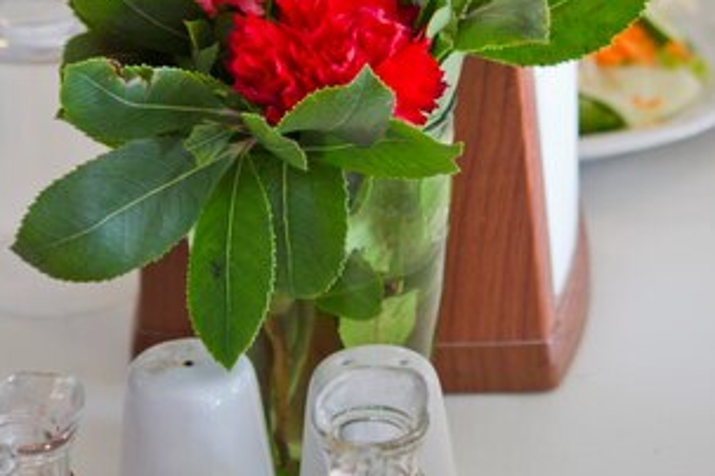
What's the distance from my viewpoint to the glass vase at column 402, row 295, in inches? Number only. 53.5
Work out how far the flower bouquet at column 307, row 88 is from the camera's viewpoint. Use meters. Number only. 1.271
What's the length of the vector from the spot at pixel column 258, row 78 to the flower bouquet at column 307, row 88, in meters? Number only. 0.020
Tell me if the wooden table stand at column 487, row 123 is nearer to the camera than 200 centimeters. Yes
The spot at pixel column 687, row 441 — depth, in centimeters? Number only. 144.3
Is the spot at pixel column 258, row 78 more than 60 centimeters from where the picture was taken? Yes
